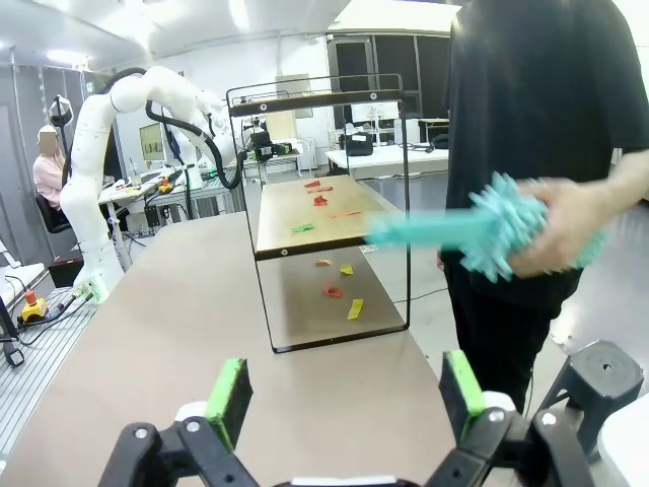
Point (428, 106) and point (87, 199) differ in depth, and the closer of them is point (87, 199).
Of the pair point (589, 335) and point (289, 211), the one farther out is point (589, 335).
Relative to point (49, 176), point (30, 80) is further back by 1.6 ft.
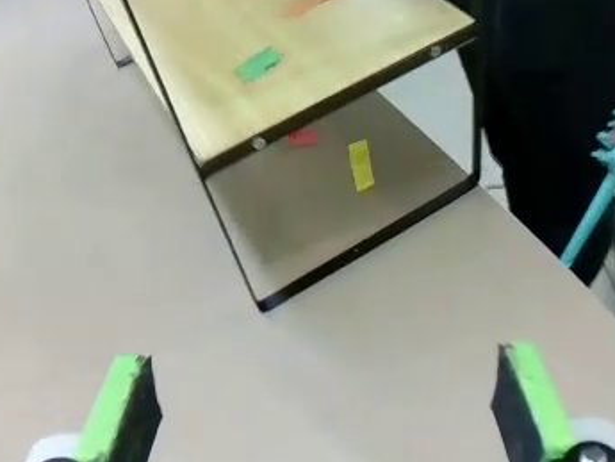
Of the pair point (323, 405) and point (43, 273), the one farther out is point (43, 273).
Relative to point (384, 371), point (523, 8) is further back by 0.5 ft.
